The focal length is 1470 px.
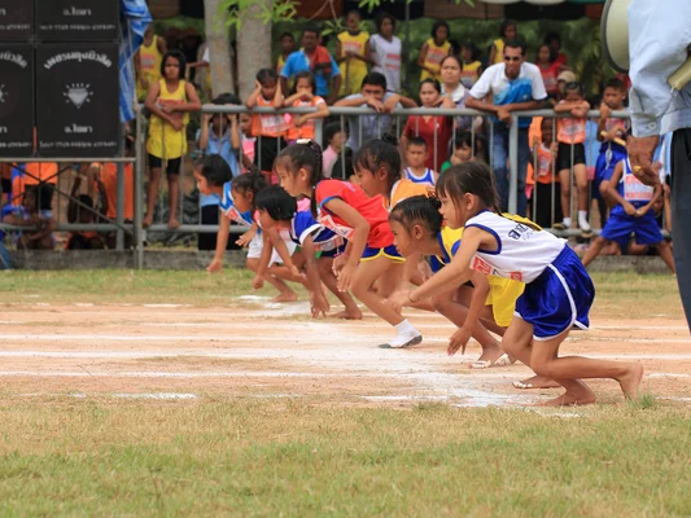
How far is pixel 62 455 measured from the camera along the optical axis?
5.33 m

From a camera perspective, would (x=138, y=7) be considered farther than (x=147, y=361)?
Yes

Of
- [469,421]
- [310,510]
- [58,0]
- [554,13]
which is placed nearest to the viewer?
[310,510]

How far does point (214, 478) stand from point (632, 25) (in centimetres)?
218

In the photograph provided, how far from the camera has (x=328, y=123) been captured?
52.8 ft

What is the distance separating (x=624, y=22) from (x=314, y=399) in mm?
2472

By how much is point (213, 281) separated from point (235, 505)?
1004 centimetres

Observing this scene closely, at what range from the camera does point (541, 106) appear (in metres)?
16.1

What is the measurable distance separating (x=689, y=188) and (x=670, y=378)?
8.79 feet

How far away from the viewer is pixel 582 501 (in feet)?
15.1

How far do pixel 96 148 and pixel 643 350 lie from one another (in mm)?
8088

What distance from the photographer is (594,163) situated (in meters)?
16.4

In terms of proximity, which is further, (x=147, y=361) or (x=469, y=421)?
(x=147, y=361)

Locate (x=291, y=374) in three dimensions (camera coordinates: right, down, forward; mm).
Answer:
(-294, 627, 7940)

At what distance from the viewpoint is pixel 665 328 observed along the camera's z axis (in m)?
10.8

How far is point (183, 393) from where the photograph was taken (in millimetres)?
7139

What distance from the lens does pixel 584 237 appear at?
651 inches

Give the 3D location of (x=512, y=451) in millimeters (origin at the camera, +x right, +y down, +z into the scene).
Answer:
(611, 703, 5363)

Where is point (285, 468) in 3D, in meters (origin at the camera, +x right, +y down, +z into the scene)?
(-0.21, 0.73, 5.09)

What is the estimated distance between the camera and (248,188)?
12679mm

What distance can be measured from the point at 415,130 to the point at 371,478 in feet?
37.3

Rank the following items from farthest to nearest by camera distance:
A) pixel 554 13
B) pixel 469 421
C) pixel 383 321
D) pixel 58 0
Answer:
1. pixel 554 13
2. pixel 58 0
3. pixel 383 321
4. pixel 469 421

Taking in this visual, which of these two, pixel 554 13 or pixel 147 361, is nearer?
pixel 147 361
